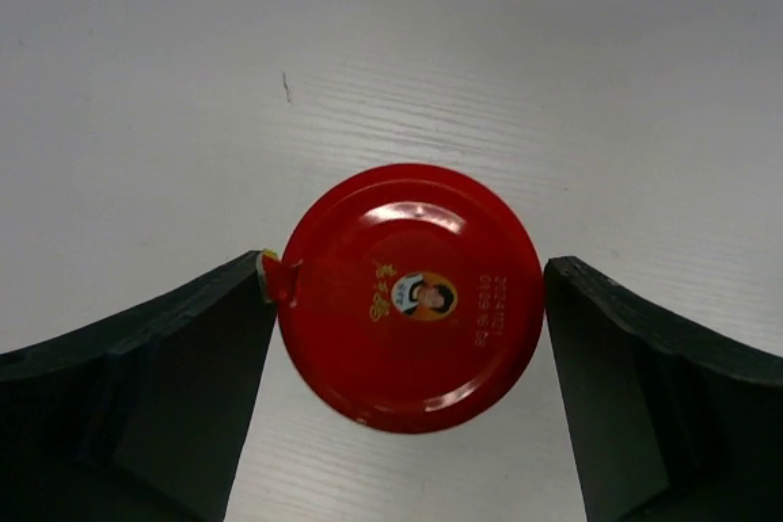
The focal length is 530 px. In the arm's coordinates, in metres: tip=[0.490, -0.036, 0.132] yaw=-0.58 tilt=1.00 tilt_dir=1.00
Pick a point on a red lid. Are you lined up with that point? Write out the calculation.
Red lid: pixel (405, 285)
Where the gripper would land, going straight down: (408, 265)
Error right in the image ≈ 0.000 m
Error up in the image ≈ -0.006 m
Image right, in the arm's axes = (cos(yaw), sin(yaw)) = (cos(-0.58), sin(-0.58)) = (0.836, -0.548)
Image up, in the arm's axes = (-sin(yaw), cos(yaw)) = (0.548, 0.836)
Move = error right × image right + error up × image up = 0.000 × (0.836, -0.548) + (-0.006) × (0.548, 0.836) = (-0.003, -0.005) m
New position = tip + move = (0.490, -0.036) + (-0.003, -0.005) = (0.487, -0.041) m
Length of the move = √((-0.003)² + (-0.005)²) = 0.006 m
Lined up (within 0.02 m)? 0.006 < 0.02, so yes
